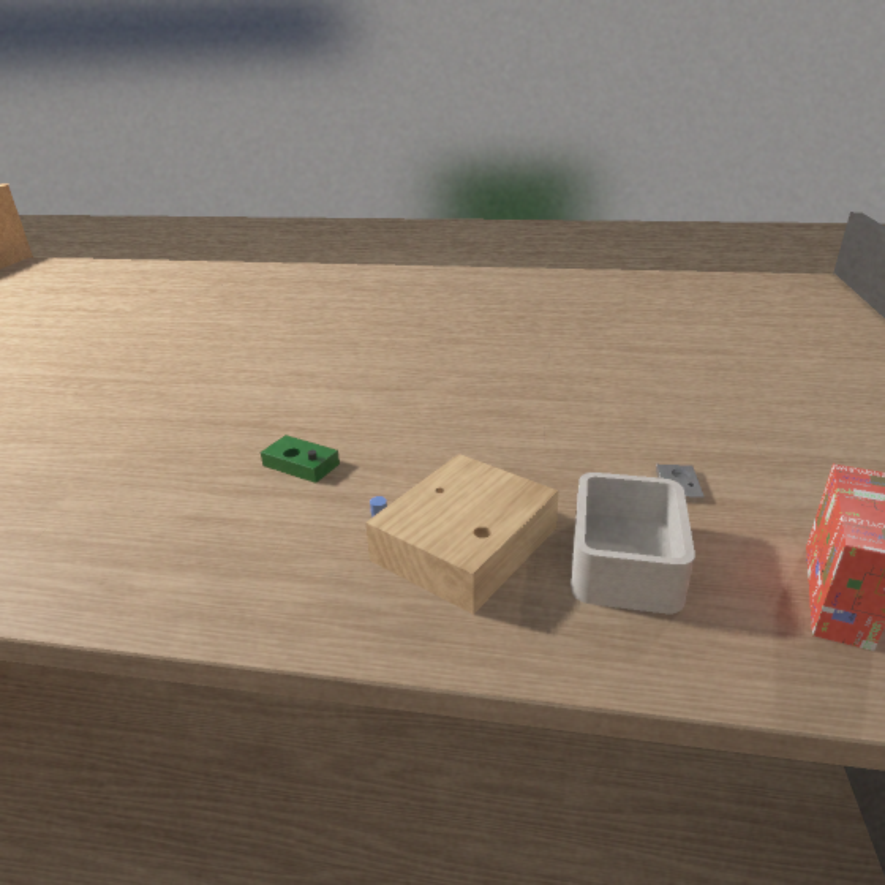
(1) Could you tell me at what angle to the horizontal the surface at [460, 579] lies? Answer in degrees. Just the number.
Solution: 89
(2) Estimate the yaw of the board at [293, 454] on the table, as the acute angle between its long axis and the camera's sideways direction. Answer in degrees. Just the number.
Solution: 29
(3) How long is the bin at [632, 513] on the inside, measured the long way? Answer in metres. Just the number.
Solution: 0.111
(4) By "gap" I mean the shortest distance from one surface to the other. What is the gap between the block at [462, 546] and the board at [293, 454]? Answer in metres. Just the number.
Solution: 0.139
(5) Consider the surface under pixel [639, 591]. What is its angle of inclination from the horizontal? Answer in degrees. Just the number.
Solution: 90
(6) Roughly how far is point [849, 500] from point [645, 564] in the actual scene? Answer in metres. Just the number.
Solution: 0.172
